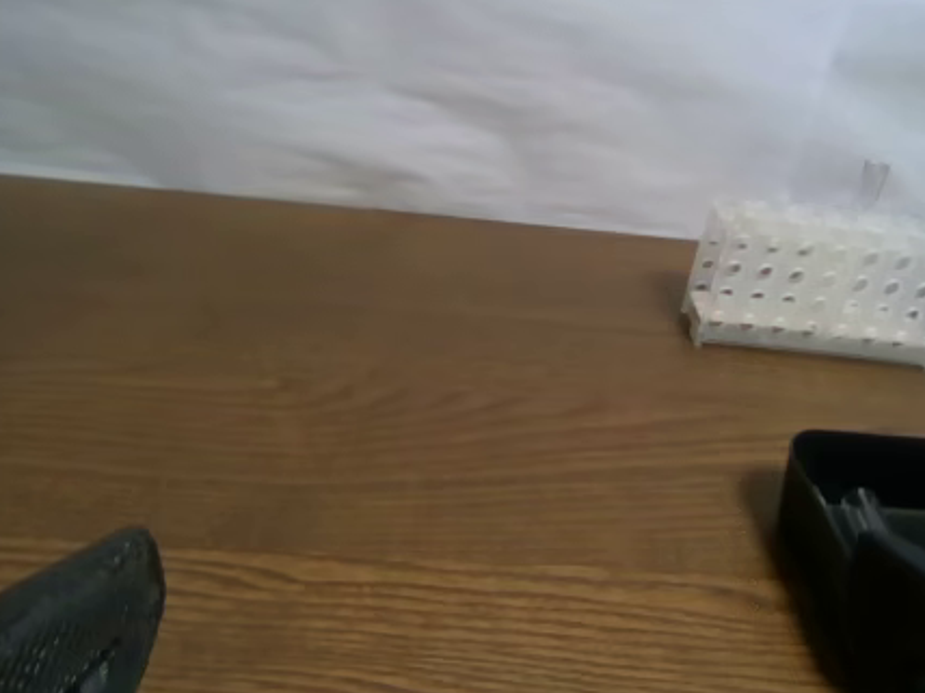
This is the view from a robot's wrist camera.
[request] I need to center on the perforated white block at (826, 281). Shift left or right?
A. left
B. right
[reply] B.
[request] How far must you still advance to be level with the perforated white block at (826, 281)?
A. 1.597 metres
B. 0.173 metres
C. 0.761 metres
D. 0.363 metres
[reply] D.
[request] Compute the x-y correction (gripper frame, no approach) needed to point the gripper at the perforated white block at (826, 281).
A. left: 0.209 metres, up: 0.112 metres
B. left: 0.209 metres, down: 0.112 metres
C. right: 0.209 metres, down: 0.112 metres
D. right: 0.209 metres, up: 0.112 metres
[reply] C.
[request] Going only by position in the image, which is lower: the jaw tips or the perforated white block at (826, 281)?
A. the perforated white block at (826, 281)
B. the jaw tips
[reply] B.
